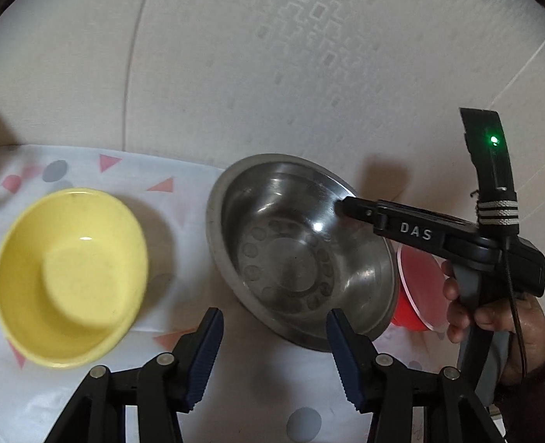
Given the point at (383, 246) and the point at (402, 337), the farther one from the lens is the point at (402, 337).
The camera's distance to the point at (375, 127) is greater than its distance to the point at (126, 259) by 4 inches.
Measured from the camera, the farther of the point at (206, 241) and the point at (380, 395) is the point at (206, 241).
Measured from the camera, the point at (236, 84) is 8 inches away.
